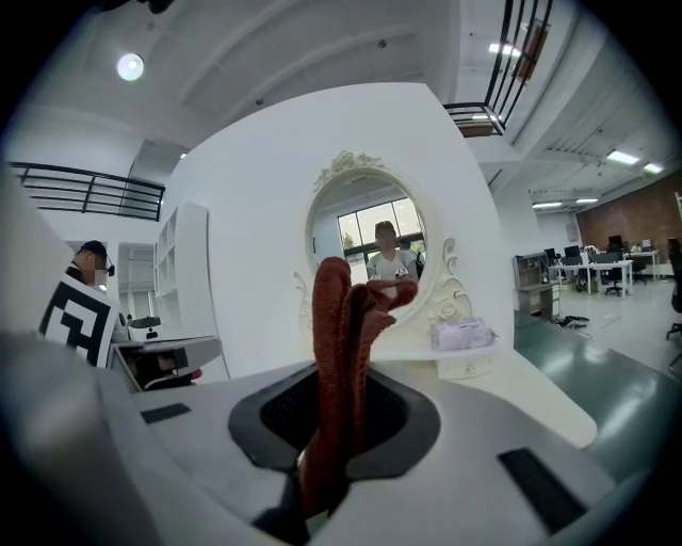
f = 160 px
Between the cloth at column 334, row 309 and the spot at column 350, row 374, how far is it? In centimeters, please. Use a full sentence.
The cloth at column 334, row 309 lies at a distance from the spot at column 350, row 374 of about 4.1 cm.
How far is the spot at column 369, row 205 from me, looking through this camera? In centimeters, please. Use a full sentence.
Seen from the camera, the spot at column 369, row 205 lies at a depth of 58.1 cm.
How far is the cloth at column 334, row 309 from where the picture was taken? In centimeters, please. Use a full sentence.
The camera is separated from the cloth at column 334, row 309 by 9.7 cm.
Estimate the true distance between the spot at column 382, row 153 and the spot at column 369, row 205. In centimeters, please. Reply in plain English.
Straight-line distance, the spot at column 382, row 153 to the spot at column 369, row 205: 22.0 cm.
